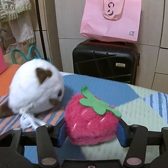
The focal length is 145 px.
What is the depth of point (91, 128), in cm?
11.7
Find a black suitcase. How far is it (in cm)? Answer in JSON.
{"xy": [106, 62], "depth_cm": 73.5}
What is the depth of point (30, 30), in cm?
109.2
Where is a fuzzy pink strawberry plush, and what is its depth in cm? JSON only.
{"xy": [91, 121], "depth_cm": 11.9}
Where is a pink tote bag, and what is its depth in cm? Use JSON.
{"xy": [111, 17], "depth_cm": 69.2}
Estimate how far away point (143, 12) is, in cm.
72.2
